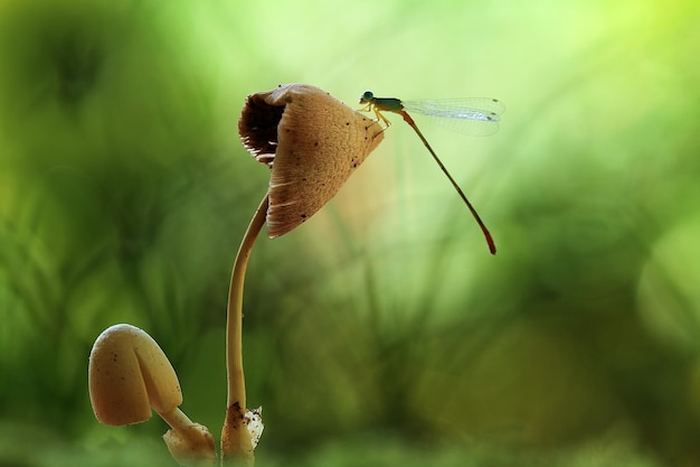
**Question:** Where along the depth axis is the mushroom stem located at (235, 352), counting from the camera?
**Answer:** Its depth is about 6.4 inches.

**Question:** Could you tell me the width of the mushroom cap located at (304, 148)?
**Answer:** I'd put it at 0.9 inches.

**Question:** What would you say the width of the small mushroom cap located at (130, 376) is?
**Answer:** Roughly 0.5 inches.

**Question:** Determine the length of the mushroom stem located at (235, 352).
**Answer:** Estimated 1.7 inches.

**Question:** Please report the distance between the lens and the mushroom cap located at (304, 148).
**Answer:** Somewhere near 6.0 inches.

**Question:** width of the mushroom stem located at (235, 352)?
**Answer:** Approximately 0.1 inches.

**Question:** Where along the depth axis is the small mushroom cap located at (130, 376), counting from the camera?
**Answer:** I'd estimate 6.0 inches.

